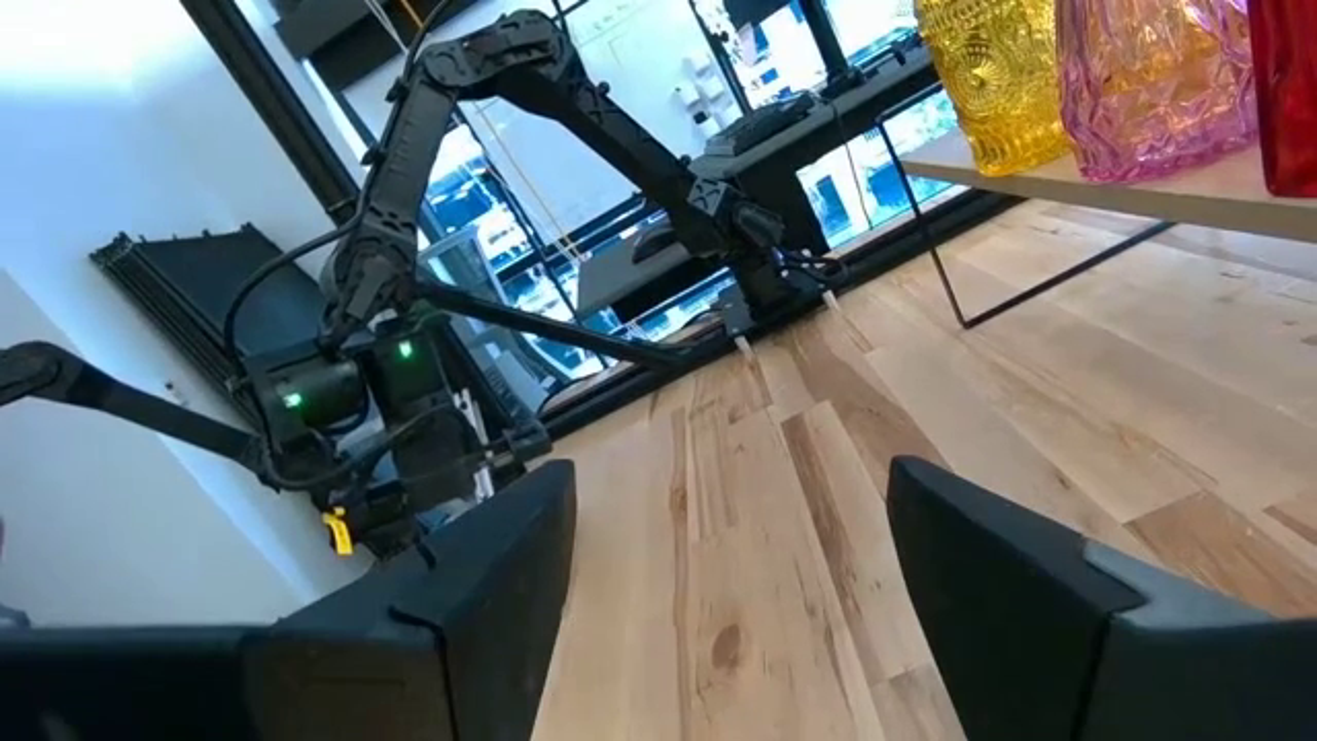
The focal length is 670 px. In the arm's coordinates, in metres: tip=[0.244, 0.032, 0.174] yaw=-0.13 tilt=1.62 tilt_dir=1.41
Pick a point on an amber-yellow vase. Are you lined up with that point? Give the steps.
Amber-yellow vase: pixel (990, 38)
Where the gripper would land if it went straight down: below the image
Offset right in the image ~ 0.174 m
Offset up in the image ~ 0.245 m
Image right, in the arm's axes = (cos(yaw), sin(yaw)) = (cos(-0.13), sin(-0.13)) = (0.992, -0.130)
Image up, in the arm's axes = (-sin(yaw), cos(yaw)) = (0.130, 0.992)
Move = offset right * image right + offset up * image up = 0.174 * (0.992, -0.130) + 0.245 * (0.130, 0.992) = (0.204, 0.220) m
Target = tip + move = (0.244, 0.032) + (0.204, 0.220) = (0.448, 0.252) m
Distance to move = sqrt(0.204**2 + 0.220**2) = 0.300 m
Lined up (within 0.02 m)? 0.300 >= 0.02, so no
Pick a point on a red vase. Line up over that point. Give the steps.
Red vase: pixel (1283, 171)
Where the gripper would land if it went straight down: below the image
Offset right in the image ~ 0.158 m
Offset up in the image ~ 0.087 m
Image right, in the arm's axes = (cos(yaw), sin(yaw)) = (cos(-0.13), sin(-0.13)) = (0.992, -0.130)
Image up, in the arm's axes = (-sin(yaw), cos(yaw)) = (0.130, 0.992)
Move = offset right * image right + offset up * image up = 0.158 * (0.992, -0.130) + 0.087 * (0.130, 0.992) = (0.168, 0.066) m
Target = tip + move = (0.244, 0.032) + (0.168, 0.066) = (0.412, 0.098) m
Distance to move = sqrt(0.168**2 + 0.066**2) = 0.180 m
Lined up already (within 0.02 m)? 0.180 >= 0.02, so no
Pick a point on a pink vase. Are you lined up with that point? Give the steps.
Pink vase: pixel (1159, 110)
Where the gripper would land if it went straight down: below the image
Offset right in the image ~ 0.171 m
Offset up in the image ~ 0.144 m
Image right, in the arm's axes = (cos(yaw), sin(yaw)) = (cos(-0.13), sin(-0.13)) = (0.992, -0.130)
Image up, in the arm's axes = (-sin(yaw), cos(yaw)) = (0.130, 0.992)
Move = offset right * image right + offset up * image up = 0.171 * (0.992, -0.130) + 0.144 * (0.130, 0.992) = (0.188, 0.121) m
Target = tip + move = (0.244, 0.032) + (0.188, 0.121) = (0.432, 0.153) m
Distance to move = sqrt(0.188**2 + 0.121**2) = 0.224 m
Lined up (within 0.02 m)? 0.224 >= 0.02, so no
